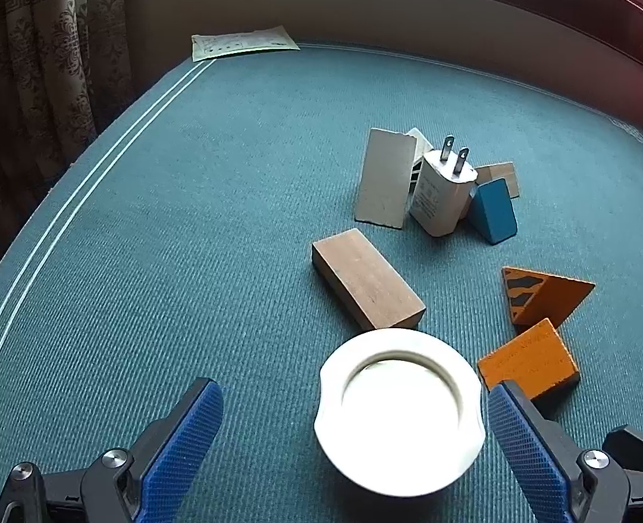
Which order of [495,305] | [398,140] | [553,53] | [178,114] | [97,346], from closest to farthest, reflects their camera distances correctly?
[97,346] → [495,305] → [398,140] → [178,114] → [553,53]

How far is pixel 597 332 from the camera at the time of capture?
0.172m

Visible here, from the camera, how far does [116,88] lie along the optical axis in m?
0.570

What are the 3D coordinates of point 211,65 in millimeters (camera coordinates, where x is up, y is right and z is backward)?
(249, -144, -404)

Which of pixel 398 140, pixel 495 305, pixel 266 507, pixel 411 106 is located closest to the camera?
pixel 266 507

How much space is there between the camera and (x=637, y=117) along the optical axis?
0.479 m

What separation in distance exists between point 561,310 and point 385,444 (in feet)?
0.388

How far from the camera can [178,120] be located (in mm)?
301

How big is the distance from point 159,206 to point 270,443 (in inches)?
6.45

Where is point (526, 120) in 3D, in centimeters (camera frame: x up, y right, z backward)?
(17.2, 23.9, -36.2)

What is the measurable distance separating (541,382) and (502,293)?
0.065 m

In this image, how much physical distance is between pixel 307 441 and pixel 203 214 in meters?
0.147

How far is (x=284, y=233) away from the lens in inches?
8.25

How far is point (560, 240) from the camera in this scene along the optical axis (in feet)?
0.734

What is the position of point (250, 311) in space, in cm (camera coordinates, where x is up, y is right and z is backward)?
(-2.4, -3.5, -17.4)

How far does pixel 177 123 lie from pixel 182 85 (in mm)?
97

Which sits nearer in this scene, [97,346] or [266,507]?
[266,507]

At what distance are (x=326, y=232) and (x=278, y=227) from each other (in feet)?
0.093

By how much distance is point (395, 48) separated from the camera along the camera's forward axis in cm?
52.3

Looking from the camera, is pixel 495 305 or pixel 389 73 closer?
pixel 495 305

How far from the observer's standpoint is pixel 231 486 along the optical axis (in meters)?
0.119

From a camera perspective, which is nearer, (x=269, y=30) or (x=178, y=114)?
(x=178, y=114)

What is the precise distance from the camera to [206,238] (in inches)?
8.03
